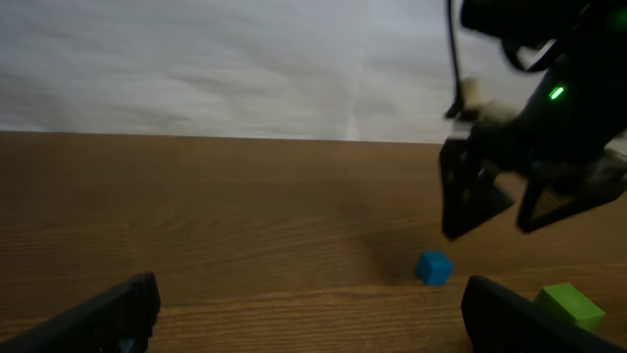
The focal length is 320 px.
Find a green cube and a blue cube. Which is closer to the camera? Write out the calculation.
Green cube: pixel (571, 304), depth ≈ 25.0 cm
Blue cube: pixel (434, 269), depth ≈ 33.9 cm
Compare the depths: 25.0 < 33.9
Closer to the camera: green cube
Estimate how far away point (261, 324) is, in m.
0.28
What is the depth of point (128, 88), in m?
0.55
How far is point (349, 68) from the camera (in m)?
0.61
